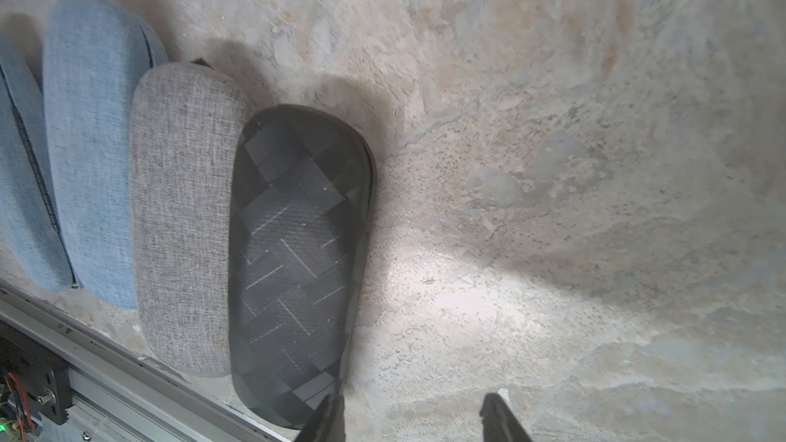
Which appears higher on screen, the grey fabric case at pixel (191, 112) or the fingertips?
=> the grey fabric case at pixel (191, 112)
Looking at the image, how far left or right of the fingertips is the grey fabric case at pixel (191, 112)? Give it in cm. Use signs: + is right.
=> -10.0
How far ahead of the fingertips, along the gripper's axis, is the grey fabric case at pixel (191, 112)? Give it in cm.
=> 8.4
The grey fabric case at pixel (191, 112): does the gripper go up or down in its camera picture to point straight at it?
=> up
